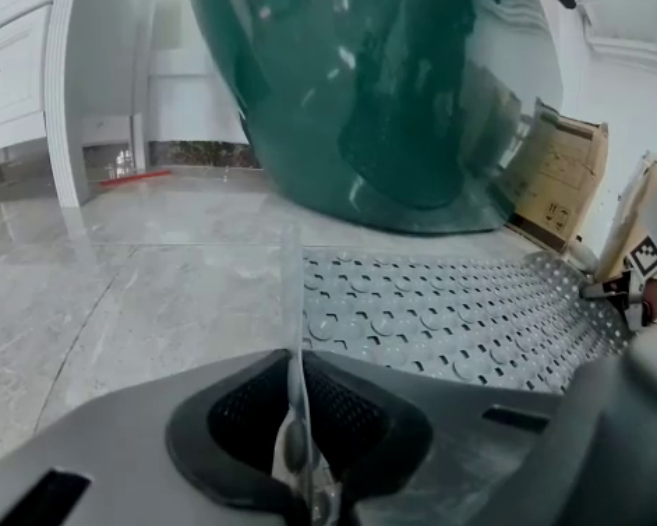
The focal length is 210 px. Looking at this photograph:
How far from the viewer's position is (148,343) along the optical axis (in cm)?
11.3

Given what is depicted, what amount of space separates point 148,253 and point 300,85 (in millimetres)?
299

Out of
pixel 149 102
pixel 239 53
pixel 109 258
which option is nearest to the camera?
pixel 109 258

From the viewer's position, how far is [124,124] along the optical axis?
1.434 ft

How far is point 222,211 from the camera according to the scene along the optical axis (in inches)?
13.01

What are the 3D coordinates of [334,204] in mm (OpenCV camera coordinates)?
(11, -105, 371)

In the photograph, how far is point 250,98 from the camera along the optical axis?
26.9cm

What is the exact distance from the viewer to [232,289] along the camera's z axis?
18.3cm

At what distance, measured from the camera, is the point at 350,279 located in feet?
0.758

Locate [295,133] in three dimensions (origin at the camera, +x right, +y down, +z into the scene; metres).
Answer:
(-0.047, -0.204, 0.293)

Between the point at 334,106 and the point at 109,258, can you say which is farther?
the point at 334,106

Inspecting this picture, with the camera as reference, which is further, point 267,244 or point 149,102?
point 149,102

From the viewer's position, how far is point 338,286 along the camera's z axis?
0.714ft

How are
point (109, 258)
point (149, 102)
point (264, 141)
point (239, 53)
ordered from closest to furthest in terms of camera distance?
point (109, 258), point (239, 53), point (264, 141), point (149, 102)

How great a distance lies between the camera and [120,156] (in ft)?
1.638

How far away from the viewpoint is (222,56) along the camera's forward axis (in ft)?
0.733

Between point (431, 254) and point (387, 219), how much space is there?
0.319 ft

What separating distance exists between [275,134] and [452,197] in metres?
0.334

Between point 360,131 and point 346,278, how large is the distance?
0.674 feet

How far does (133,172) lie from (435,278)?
90.2cm

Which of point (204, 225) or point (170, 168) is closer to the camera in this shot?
point (204, 225)

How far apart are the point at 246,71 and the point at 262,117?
0.261ft

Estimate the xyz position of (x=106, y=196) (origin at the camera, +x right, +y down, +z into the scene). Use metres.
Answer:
(-0.490, -0.145, 0.302)
